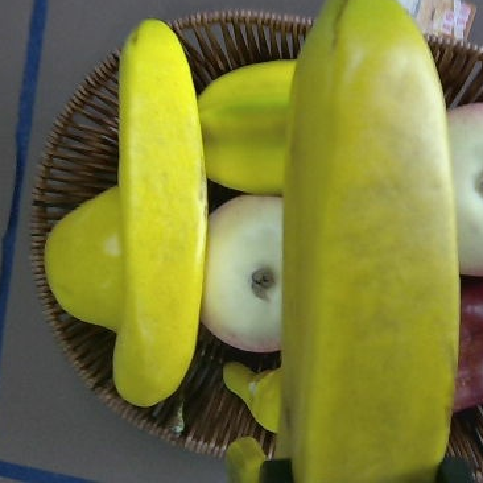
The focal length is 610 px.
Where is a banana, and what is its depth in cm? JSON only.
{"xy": [368, 215], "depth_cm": 11.2}
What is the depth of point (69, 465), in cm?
37.5
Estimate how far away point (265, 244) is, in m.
0.28
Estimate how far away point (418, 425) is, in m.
0.11
